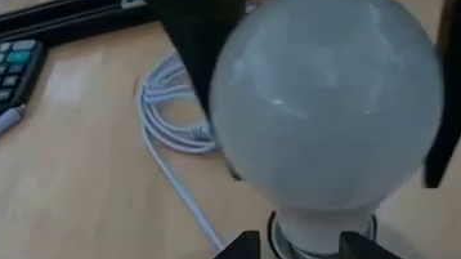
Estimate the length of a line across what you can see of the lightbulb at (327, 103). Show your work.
Physical size ≈ 5.3 cm
Opposite edges: (242, 174), (421, 28)
Size in the image = √((421 - 242)² + (174 - 28)²) = 231 px
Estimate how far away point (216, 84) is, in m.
0.103
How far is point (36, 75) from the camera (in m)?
0.419
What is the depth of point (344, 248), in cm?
9.8
